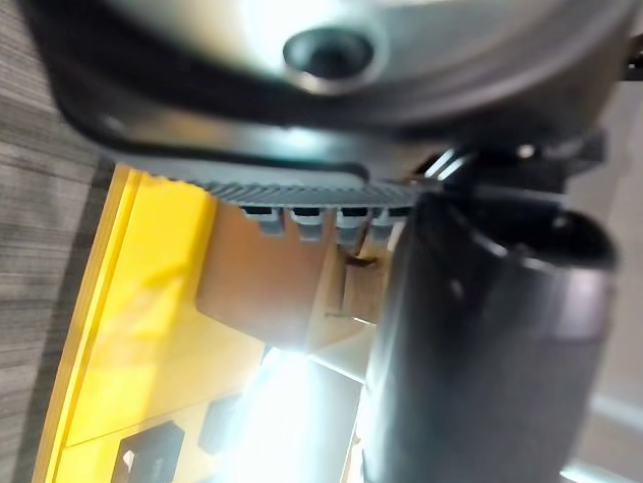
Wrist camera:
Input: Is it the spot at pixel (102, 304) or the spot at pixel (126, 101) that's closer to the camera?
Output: the spot at pixel (126, 101)
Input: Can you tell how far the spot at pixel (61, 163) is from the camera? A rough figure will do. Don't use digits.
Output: twenty-three inches
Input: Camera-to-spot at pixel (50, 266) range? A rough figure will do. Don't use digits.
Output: twenty-four inches
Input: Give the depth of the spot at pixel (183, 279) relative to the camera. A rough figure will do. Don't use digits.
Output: twenty-five inches
